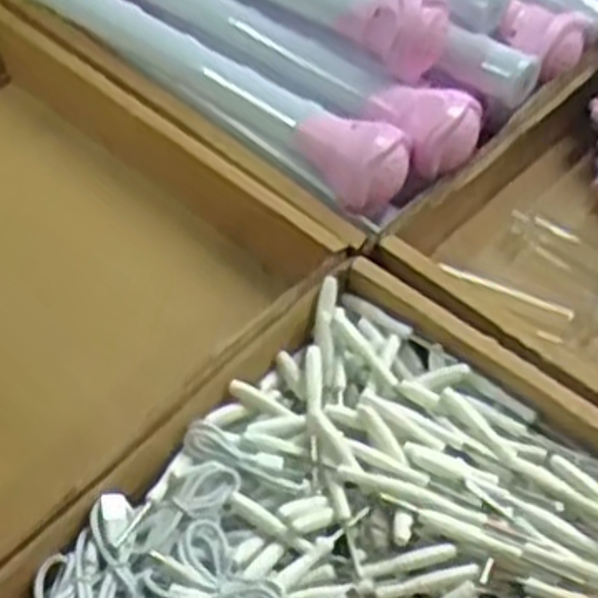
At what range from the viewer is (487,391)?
59.6cm

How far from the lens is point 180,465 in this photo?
0.572m

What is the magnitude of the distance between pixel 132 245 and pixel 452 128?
0.725 ft

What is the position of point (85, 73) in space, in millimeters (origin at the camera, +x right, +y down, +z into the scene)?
(-141, -148, 719)

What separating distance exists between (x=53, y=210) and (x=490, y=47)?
0.998 feet

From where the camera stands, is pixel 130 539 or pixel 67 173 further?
pixel 67 173

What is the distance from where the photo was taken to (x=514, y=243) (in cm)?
68.2

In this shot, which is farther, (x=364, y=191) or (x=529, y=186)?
(x=529, y=186)

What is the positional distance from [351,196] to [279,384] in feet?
0.391

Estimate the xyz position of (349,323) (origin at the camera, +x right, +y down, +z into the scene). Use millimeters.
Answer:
(28, 14, 612)

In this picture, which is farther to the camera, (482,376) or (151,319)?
(151,319)

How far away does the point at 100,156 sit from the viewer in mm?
751

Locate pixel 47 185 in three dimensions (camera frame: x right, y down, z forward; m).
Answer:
(-0.174, -0.079, 0.747)

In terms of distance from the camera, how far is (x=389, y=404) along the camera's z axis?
594 millimetres

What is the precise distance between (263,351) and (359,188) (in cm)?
11.2

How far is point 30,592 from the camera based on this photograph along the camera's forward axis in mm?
537

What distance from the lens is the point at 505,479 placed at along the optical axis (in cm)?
56.2

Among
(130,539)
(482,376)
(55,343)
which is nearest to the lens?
(130,539)

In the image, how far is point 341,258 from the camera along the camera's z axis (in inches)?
24.66

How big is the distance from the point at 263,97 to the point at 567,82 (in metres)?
0.187

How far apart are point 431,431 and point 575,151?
29.1 cm

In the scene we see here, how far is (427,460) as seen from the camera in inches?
22.44

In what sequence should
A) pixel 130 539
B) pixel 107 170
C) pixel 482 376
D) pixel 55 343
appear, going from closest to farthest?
pixel 130 539 < pixel 482 376 < pixel 55 343 < pixel 107 170
